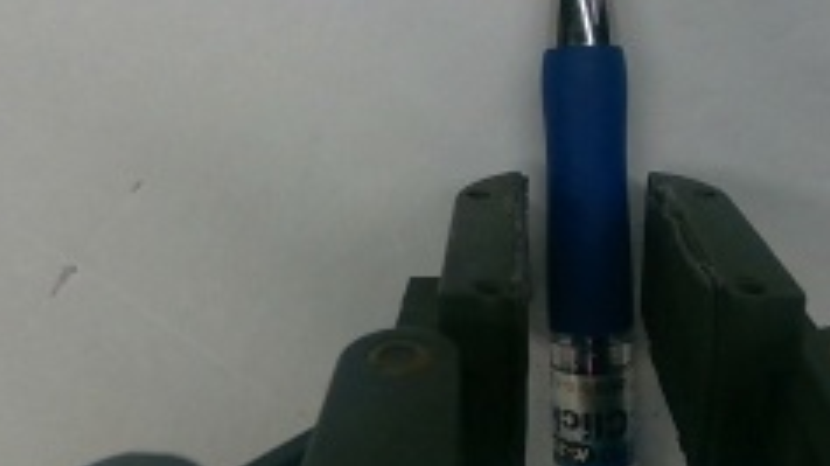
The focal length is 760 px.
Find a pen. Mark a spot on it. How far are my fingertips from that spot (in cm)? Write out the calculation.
Where the fingertips would meet: at (577, 236), depth ≈ 11.2 cm
Pen: at (586, 218), depth ≈ 9.6 cm
Ahead = object depth - fingertip depth = 9.6 - 11.2 = -1.6 cm
Right of the fingertips ≈ 0.0 cm
Down from the fingertips ≈ -0.3 cm
Straight-line distance = √(ahead² + right² + down²) = √((-1.6)² + 0.0² + (-0.3)²) = 1.6 cm
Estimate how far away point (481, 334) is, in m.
0.073
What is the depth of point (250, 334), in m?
0.125
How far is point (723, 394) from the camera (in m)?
0.073
